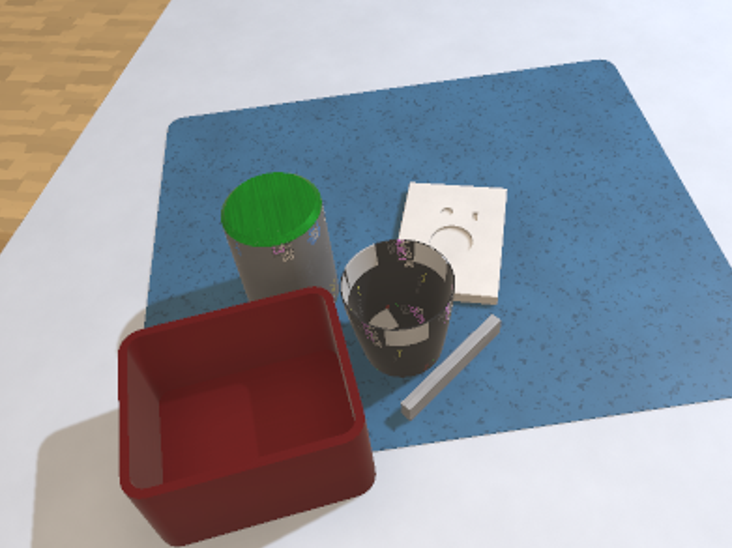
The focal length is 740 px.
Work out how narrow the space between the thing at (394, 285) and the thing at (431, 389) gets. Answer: Approximately 8 mm
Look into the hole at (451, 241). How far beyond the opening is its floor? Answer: Approximately 4 mm
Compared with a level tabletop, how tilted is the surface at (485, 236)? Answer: Approximately 0 deg
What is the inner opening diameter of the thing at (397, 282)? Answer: Approximately 78 mm
